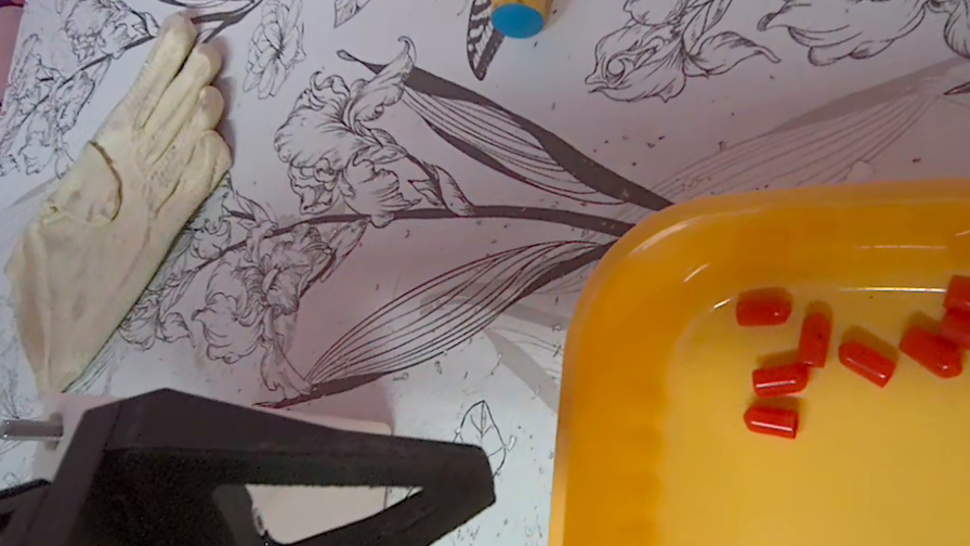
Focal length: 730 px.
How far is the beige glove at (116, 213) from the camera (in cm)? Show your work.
True size: about 24.6 cm
Endpoints: (23, 349), (218, 65)
Apparent size = sqrt((218 - 23)^2 + (349 - 65)^2) = 345 px
Distance = focal length * true size / apparent size = 730 * 24.6 / 345 = 52.1 cm
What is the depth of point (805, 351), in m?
0.258
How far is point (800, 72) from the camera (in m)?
0.286
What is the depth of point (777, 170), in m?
0.284
